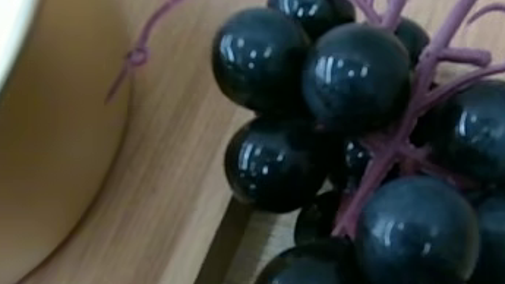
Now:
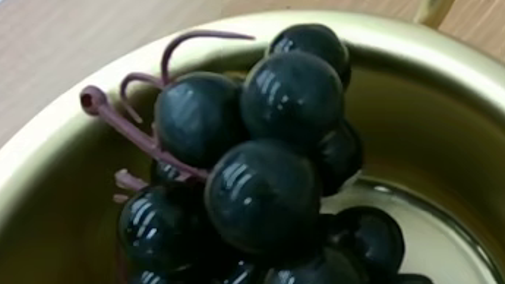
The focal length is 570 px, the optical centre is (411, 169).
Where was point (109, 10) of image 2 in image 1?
out of view
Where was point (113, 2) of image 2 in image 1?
out of view
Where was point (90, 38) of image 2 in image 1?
out of view
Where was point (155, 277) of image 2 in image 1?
on the gripper
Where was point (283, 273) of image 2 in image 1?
on the gripper
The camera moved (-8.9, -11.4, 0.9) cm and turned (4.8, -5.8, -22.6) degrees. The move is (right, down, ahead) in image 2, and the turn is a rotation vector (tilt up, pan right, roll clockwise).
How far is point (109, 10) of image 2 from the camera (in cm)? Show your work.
Same point in image 1: out of view, so can't triangulate
Estimated depth ≈ 23.4 cm
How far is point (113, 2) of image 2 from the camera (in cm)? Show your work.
Same point in image 1: out of view, so can't triangulate
Estimated depth ≈ 23.5 cm
